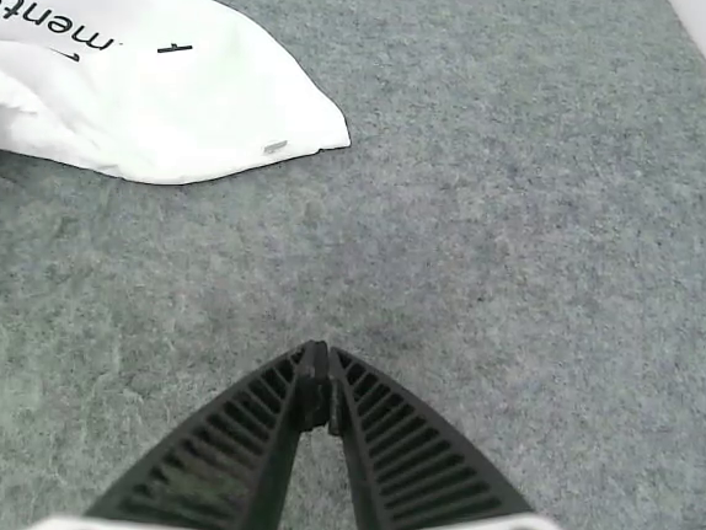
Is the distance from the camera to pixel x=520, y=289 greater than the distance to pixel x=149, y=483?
Yes.
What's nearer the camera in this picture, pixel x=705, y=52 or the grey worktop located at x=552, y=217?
grey worktop located at x=552, y=217
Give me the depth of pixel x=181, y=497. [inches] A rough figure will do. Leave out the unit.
3
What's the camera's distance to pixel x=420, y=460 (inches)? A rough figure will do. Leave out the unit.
4
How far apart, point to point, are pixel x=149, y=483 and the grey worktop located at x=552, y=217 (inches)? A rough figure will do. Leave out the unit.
12
